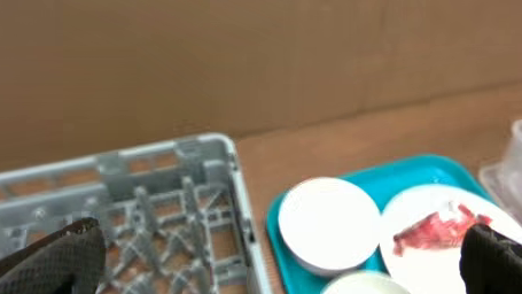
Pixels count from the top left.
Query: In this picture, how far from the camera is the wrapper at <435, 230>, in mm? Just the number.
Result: 466
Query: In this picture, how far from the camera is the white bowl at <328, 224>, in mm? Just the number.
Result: 444
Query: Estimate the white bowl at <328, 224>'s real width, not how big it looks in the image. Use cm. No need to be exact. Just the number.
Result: 12
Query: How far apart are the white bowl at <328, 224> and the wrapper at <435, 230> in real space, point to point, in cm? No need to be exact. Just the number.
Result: 14
